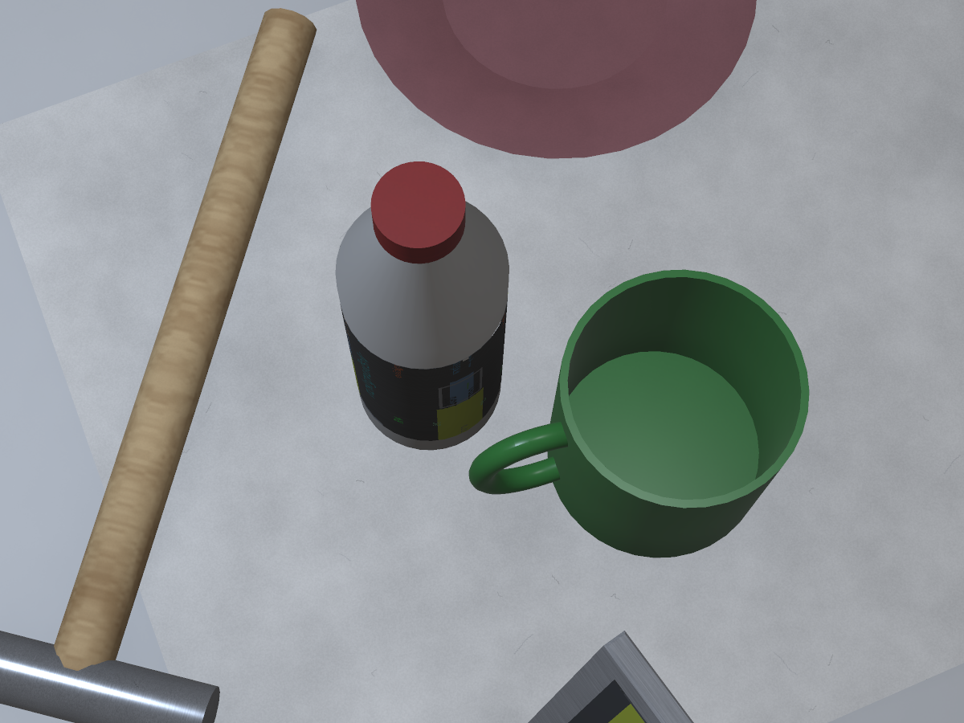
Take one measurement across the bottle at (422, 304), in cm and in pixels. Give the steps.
Real span ≈ 5.8 cm
Edges: (340, 300), (506, 310)
Span in the image = √((506 − 340)² + (310 − 300)²) = 166 px
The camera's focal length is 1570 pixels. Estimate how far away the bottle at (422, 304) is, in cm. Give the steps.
Distance from the camera = focal length × real span ÷ span in the image = 1570 × 5.8 ÷ 166 = 54.9 cm
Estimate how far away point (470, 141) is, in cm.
70.8
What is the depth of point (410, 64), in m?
0.706
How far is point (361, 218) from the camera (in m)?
0.546
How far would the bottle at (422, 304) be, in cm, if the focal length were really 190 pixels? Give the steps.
Distance from the camera = focal length × real span ÷ span in the image = 190 × 5.8 ÷ 166 = 6.6 cm
